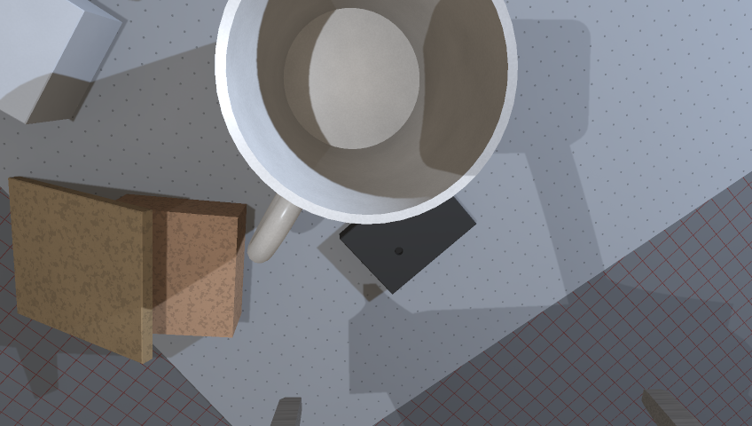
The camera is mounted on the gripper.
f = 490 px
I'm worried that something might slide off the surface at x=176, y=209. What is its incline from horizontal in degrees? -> About 88 deg.
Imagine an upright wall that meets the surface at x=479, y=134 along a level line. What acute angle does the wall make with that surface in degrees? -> About 4 deg.
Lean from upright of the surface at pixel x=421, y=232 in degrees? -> About 90 deg.
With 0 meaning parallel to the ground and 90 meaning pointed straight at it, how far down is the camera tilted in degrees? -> About 74 deg.
